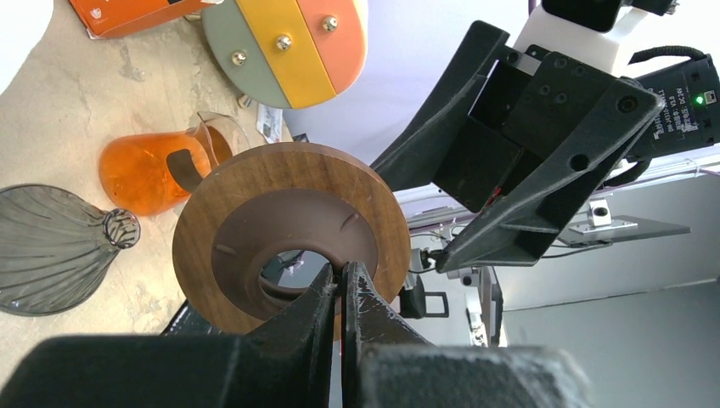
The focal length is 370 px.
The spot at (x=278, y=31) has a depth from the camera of 53 centimeters.
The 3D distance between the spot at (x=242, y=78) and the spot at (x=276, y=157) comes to 51 centimeters.
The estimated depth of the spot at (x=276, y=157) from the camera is 13 centimeters.
